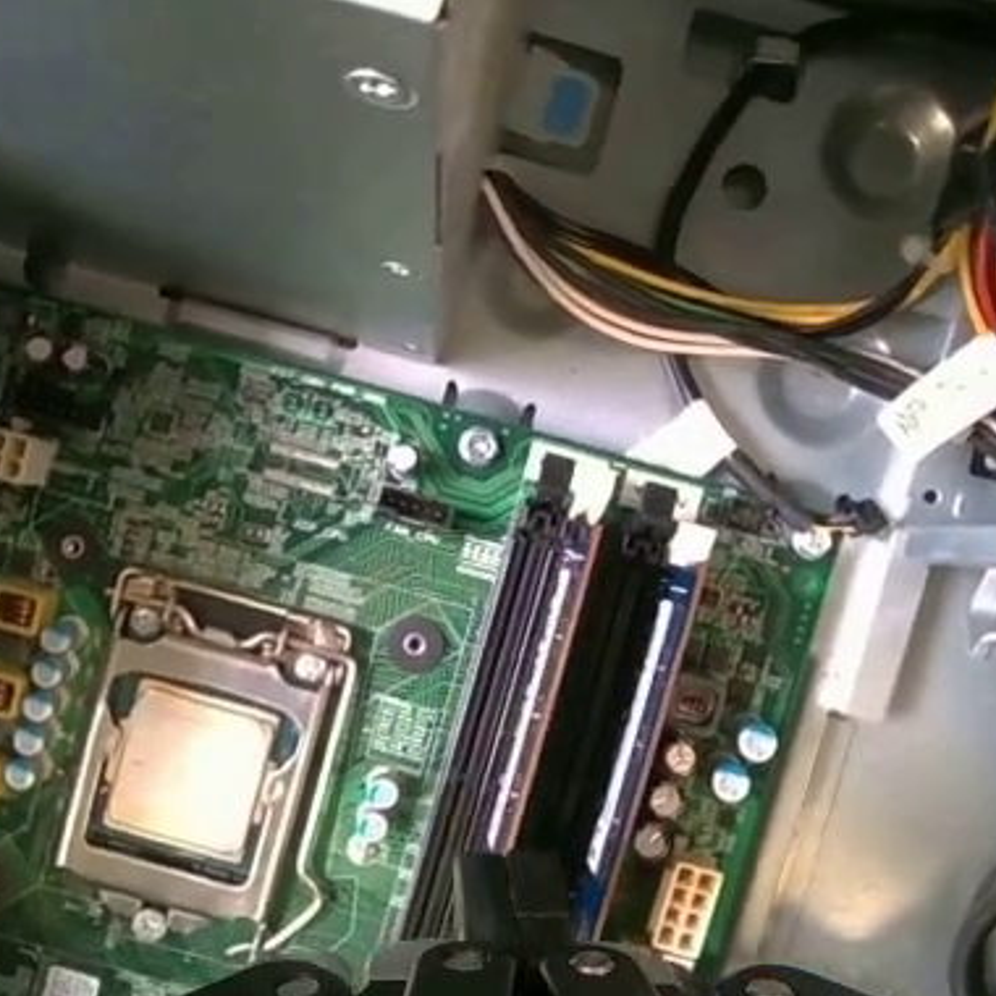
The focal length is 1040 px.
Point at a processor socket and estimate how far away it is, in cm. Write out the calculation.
Location: (226, 693)
Edge pixels: (168, 908), (246, 598)
Size in pixels = sqrt((246 - 168)^2 + (908 - 598)^2) = 320 px
True size ≈ 6.7 cm
Distance = focal length * true size / size in pixels = 1040 * 6.7 / 320 = 21.8 cm
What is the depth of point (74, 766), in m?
0.216
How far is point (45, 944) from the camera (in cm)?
22.2
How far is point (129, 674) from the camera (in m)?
0.215
